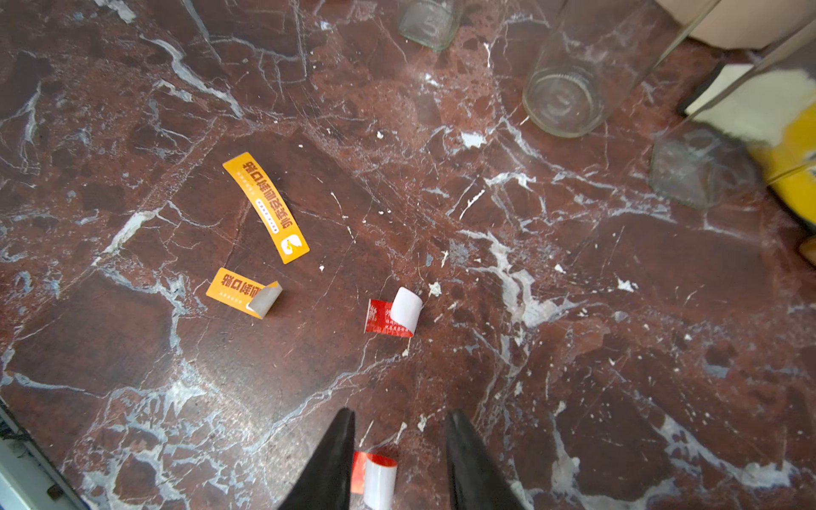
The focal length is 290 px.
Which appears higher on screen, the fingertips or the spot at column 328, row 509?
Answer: The fingertips are higher in the shot.
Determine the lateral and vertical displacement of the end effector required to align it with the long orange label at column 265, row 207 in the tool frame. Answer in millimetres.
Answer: You'd move 99mm left and 24mm up.
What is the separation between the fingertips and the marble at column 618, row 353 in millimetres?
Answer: 187mm in a straight line.
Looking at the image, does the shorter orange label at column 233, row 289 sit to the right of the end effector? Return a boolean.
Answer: false
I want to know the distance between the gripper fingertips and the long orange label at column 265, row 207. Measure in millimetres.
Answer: Looks like 173mm.
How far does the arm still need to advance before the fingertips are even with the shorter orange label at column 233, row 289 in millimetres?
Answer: Roughly 105mm.
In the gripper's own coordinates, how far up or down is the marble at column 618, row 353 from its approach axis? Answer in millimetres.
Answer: It's 58mm down in the gripper's frame.
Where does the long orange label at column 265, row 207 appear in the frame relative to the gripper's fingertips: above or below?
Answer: In the frame, the long orange label at column 265, row 207 is above the gripper's fingertips.
